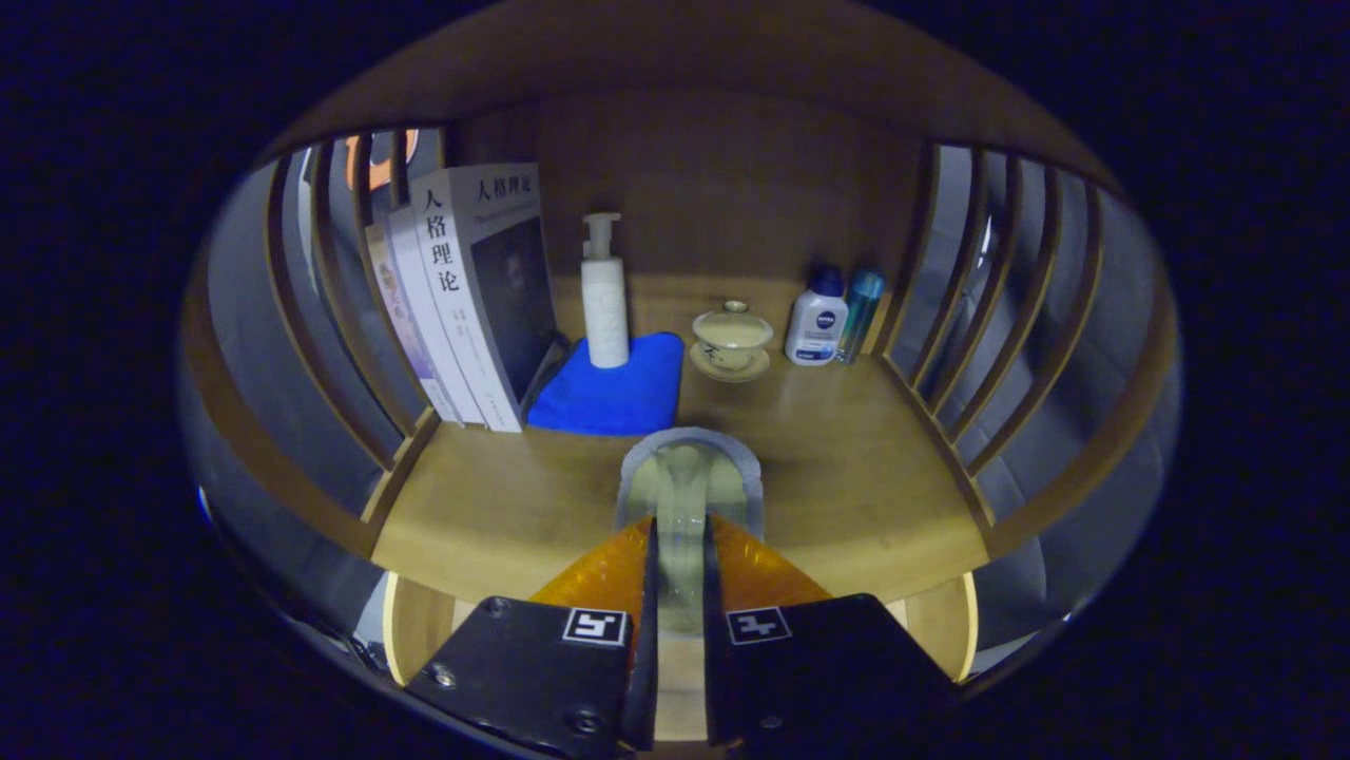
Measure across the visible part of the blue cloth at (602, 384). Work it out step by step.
True span ~ 13.0 cm
Endpoints: (547, 384), (678, 384)
Span in pixels = 678 - 547 = 131 px
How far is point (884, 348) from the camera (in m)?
0.393
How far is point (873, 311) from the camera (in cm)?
35.4
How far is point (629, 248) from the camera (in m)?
0.329
